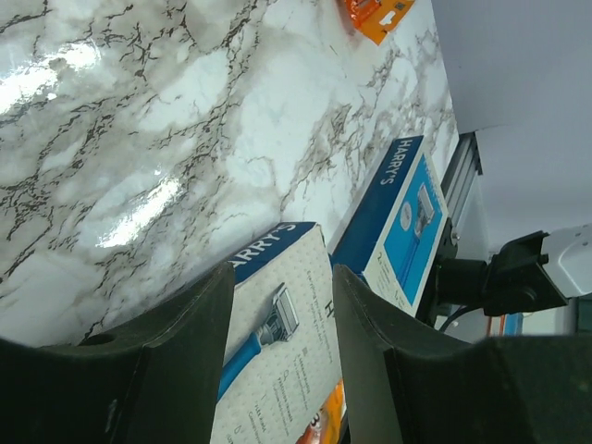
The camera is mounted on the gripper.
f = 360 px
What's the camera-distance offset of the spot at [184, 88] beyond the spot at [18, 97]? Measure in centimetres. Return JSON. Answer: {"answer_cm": 5.7}
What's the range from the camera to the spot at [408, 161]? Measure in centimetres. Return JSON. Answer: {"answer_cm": 35.7}
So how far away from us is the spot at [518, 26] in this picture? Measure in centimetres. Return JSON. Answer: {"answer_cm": 50.7}
